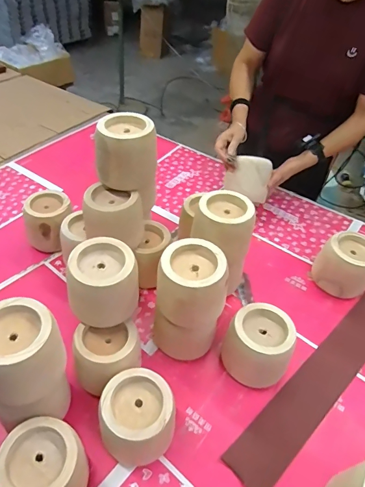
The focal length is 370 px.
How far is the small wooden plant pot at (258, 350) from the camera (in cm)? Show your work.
Edges: (258, 302), (258, 388)
True size ~ 18.0 cm
Size in the image = 388 - 302 = 86 px
Distance from the camera = focal length * true size / size in the image = 370 * 18.0 / 86 = 77.4 cm
